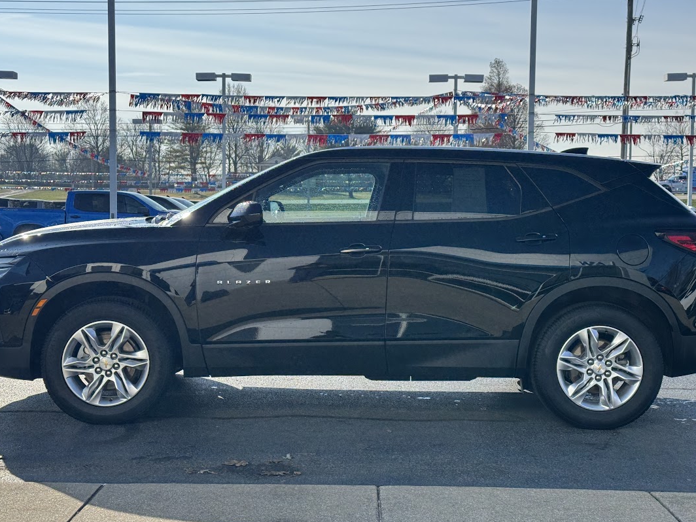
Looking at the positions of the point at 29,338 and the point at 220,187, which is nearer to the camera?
the point at 29,338

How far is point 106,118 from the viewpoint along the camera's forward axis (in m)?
39.7

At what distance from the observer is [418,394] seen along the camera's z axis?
6390mm

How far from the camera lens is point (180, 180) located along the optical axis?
43328 mm

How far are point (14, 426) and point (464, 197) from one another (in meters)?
3.33

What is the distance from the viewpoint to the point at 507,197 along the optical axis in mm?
5390

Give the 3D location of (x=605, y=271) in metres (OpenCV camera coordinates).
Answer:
(1.66, 0.07, 5.25)

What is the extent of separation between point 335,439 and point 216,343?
0.97 meters

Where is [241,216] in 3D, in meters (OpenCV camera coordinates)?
(-0.68, -0.28, 5.14)

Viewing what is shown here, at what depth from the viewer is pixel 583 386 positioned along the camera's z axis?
208 inches

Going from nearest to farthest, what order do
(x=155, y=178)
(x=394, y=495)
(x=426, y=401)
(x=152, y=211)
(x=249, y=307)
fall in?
(x=394, y=495)
(x=249, y=307)
(x=426, y=401)
(x=152, y=211)
(x=155, y=178)

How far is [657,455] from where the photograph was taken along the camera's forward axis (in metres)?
4.86

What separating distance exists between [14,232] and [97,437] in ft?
66.0

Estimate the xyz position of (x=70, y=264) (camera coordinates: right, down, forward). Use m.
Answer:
(-1.80, 0.02, 5.27)

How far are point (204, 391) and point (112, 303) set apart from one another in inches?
55.2

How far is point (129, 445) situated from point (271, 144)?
2739 centimetres

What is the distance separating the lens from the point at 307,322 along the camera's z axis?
520cm

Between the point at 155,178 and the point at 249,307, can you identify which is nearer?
the point at 249,307

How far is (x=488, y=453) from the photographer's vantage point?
192 inches

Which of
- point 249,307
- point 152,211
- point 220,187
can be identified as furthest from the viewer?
point 220,187

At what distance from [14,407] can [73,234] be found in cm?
144

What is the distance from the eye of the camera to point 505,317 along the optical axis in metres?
5.25
